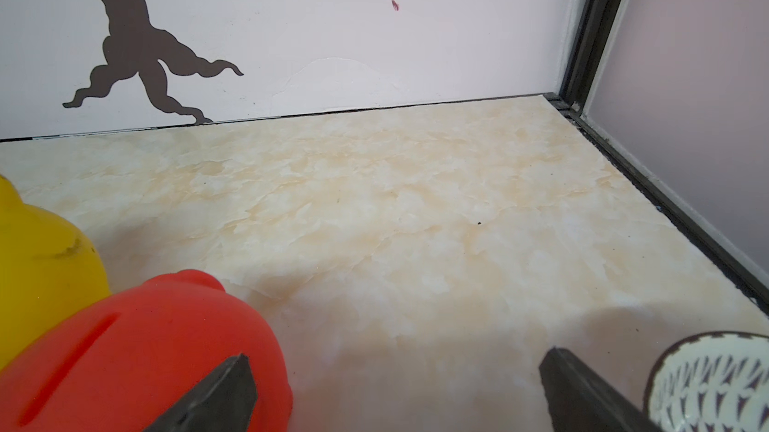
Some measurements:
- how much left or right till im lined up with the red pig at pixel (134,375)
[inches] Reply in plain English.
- The lateral shift required before the jaws line up with the red pig at pixel (134,375) is 3.2 in left.
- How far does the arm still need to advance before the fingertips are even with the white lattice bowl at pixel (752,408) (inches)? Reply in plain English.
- The fingertips would draw level with the white lattice bowl at pixel (752,408) after a forward move of 0.5 in.
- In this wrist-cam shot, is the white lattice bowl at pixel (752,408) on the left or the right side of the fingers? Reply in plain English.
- Compared with the jaws, the white lattice bowl at pixel (752,408) is off to the right.
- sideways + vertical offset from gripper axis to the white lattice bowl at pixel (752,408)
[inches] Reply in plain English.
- Aligning the claw with the white lattice bowl at pixel (752,408) in gripper coordinates takes 5.5 in right and 1.5 in down.
